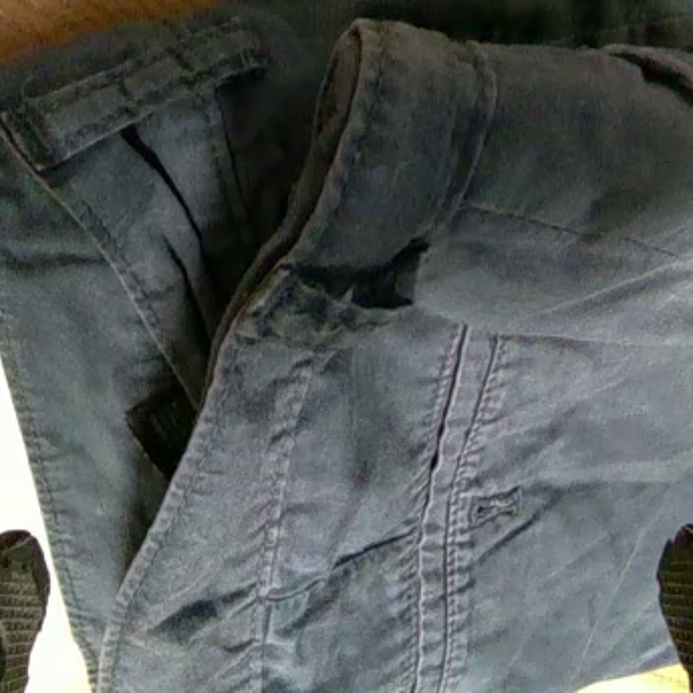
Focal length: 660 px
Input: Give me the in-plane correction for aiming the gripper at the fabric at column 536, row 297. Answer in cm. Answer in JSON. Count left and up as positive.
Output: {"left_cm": -4.2, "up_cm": 1.3}
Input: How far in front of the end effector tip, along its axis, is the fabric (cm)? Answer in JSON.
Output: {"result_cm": 6.7}
